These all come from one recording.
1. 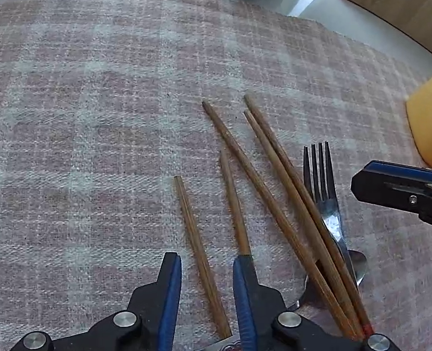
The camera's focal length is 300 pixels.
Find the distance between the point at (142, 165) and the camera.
15.7 centimetres from the camera.
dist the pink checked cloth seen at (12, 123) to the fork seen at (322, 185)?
Around 19.7 centimetres, point to point.
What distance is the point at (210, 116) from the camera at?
The point at (210, 116) sits about 18.3 centimetres away.
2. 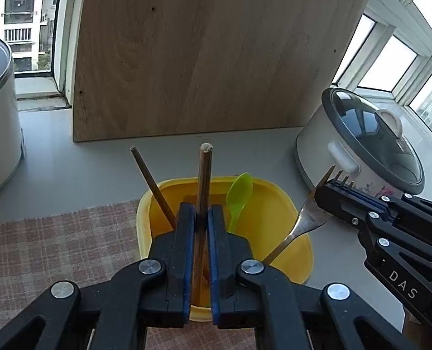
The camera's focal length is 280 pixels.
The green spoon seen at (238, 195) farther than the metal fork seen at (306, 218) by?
The green spoon seen at (238, 195) sits 6.0 centimetres further back.
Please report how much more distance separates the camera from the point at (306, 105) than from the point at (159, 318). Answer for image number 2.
by 54.0 centimetres
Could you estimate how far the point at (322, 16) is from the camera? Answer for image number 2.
Estimated at 43.6 centimetres.
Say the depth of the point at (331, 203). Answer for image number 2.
Somewhere near 18.3 centimetres.
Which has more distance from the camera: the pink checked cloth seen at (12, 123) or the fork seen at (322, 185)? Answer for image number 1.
The fork.
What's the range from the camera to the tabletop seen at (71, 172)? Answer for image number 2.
Maybe 34.5 centimetres.
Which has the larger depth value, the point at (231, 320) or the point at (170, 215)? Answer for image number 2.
The farther one is the point at (170, 215).
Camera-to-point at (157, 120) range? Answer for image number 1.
The point at (157, 120) sits about 17.0 centimetres away.
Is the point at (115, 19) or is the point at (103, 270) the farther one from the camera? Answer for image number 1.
The farther one is the point at (115, 19).
